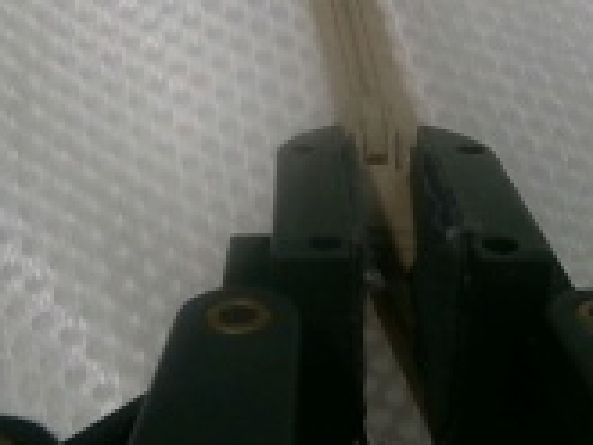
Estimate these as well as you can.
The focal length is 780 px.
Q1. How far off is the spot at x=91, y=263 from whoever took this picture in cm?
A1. 10

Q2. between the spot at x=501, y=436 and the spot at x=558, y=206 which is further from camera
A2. spot at x=558, y=206

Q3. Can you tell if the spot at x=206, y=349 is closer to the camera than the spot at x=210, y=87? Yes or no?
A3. yes

